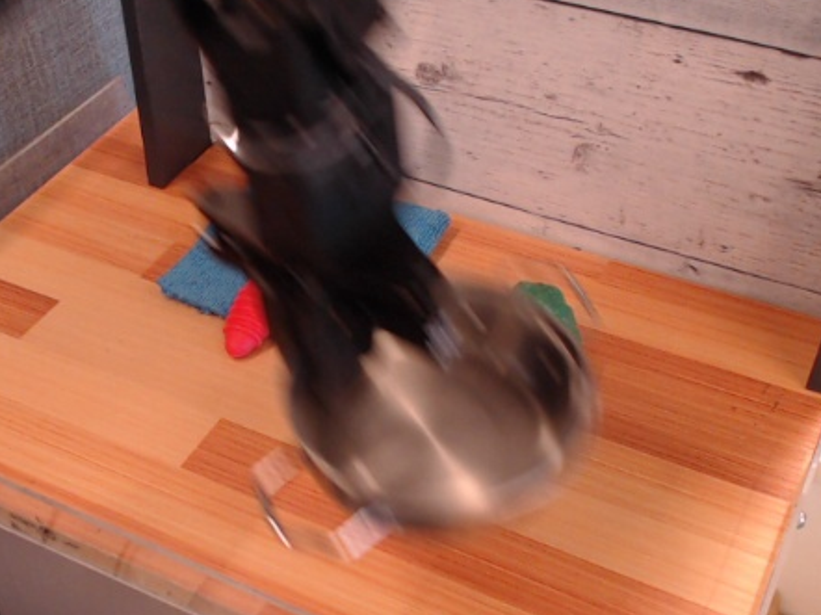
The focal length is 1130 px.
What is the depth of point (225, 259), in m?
0.40
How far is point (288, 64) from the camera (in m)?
0.30
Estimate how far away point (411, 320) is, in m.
0.35
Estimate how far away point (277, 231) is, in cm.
35.1
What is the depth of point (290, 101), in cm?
31.1
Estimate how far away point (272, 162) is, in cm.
31.7
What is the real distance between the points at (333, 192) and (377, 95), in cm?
3.2
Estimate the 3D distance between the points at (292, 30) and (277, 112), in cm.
2.7
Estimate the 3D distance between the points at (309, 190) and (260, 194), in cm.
2.1
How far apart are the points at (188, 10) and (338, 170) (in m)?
0.06
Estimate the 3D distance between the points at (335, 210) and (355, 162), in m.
0.02
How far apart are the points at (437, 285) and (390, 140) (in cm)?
5.1
